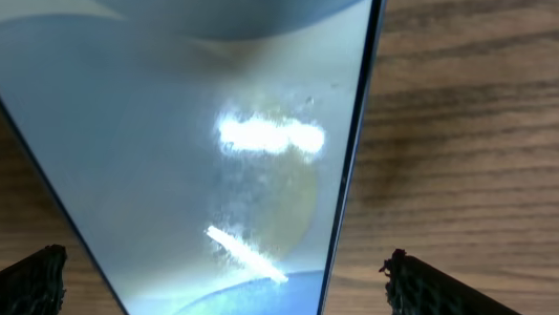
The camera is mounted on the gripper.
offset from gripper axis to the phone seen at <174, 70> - Left 0.9 cm / up 5.8 cm
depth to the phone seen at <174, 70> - 6.2 cm
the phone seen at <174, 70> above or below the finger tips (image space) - Above
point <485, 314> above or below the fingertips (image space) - Below
